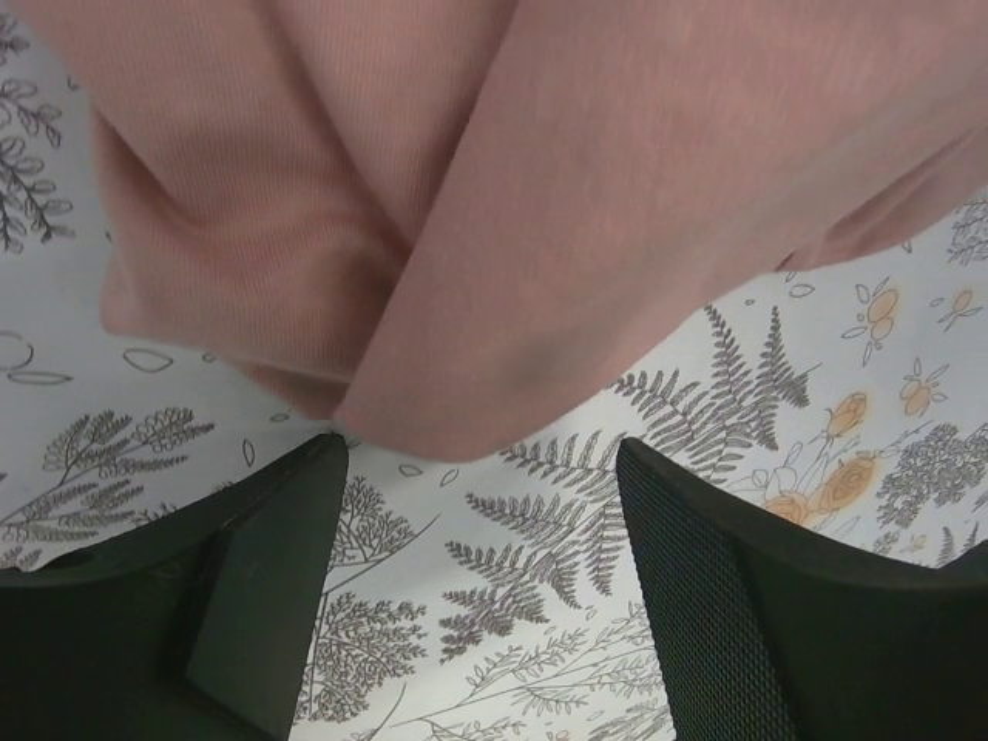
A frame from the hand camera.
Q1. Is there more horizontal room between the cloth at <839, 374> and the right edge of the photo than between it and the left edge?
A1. No

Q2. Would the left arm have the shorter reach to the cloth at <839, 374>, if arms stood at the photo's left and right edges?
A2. No

